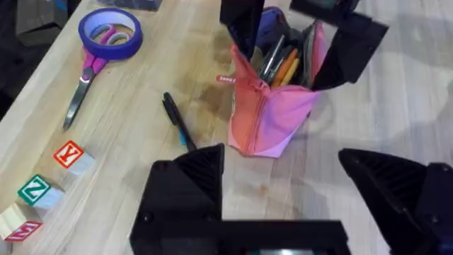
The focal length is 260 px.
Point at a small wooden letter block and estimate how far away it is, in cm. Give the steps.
Pixel: (74, 159)
Edge pixels: (66, 168), (81, 149)
Size in the image = √((81 − 66)² + (168 − 149)²) = 24 px
Physical size ≈ 2.9 cm
Depth = focal length × physical size ÷ size in the image = 260 × 2.9 ÷ 24 = 31.4 cm
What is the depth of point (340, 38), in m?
0.248
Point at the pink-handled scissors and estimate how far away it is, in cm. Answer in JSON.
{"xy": [95, 63], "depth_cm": 42.0}
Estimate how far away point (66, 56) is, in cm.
43.9
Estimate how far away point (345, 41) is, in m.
0.247
